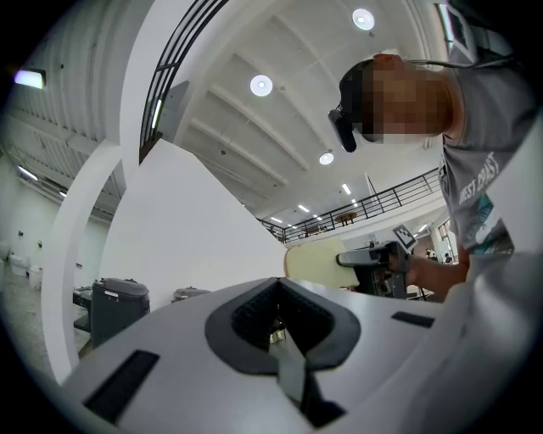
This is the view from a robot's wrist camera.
So how far away from us is the spot at (187, 205) in this picture (cm)? roughly 201 cm
Would you say the spot at (247, 115) or the spot at (356, 219) is farther from the camera? the spot at (356, 219)
Say the depth of the spot at (384, 214). [cm] roughly 338 cm
What's nearer the camera in this picture, the spot at (240, 142) or the spot at (201, 228)? the spot at (201, 228)
does the spot at (183, 112) sit further than 100 cm away from the lens
Yes or no? yes
